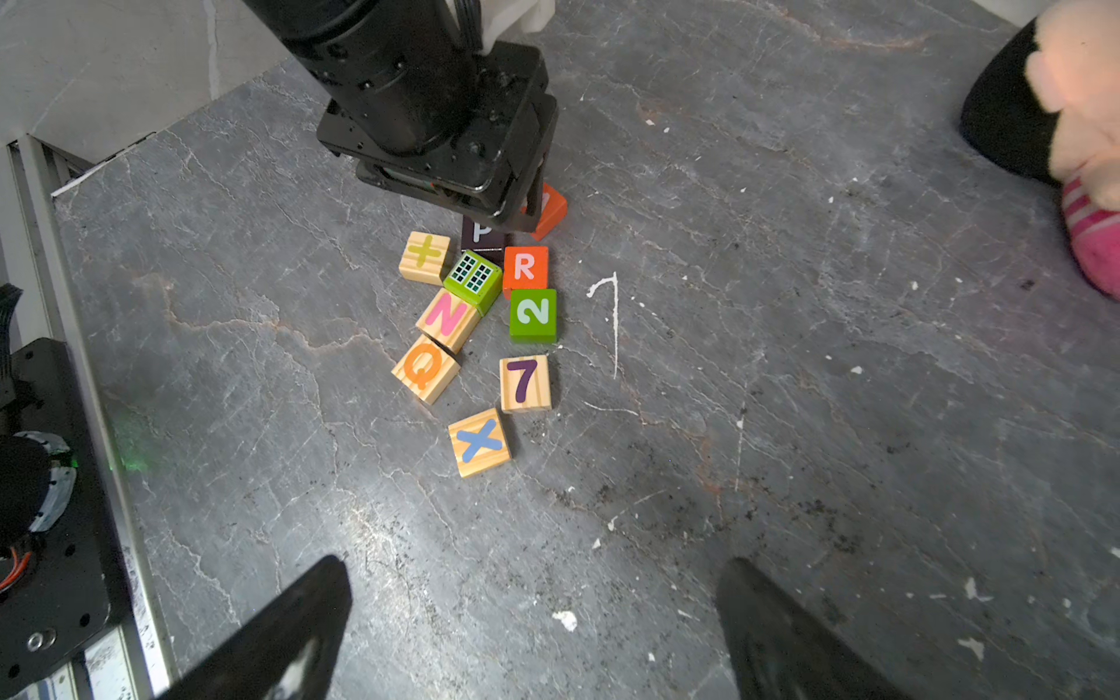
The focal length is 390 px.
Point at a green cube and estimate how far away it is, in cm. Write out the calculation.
Pixel: (534, 310)
Endpoints: (534, 289), (534, 342)
Apparent span = 342 - 289 = 53 px
Actual span ≈ 3.2 cm
Depth = focal length · actual span / apparent span = 390 · 3.2 / 53 = 23.5 cm
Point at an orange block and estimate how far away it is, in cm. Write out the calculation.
Pixel: (527, 258)
Endpoints: (503, 272), (548, 272)
Apparent span = 548 - 503 = 45 px
Actual span ≈ 2.9 cm
Depth = focal length · actual span / apparent span = 390 · 2.9 / 45 = 25.1 cm
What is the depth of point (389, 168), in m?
0.181
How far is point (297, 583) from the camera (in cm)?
8.3
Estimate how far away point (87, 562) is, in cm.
22.8
